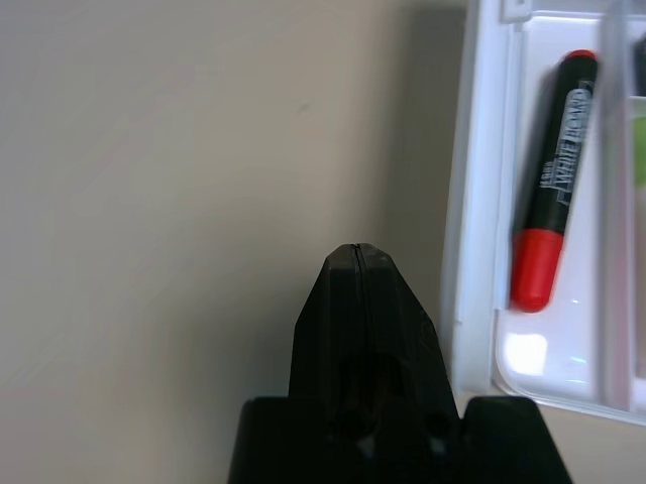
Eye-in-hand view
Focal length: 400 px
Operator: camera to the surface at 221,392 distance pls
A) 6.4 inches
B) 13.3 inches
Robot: A
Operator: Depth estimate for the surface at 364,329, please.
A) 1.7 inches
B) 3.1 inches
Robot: B
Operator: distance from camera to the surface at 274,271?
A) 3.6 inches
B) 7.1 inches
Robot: B
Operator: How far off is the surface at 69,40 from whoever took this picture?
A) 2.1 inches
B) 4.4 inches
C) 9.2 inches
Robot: C
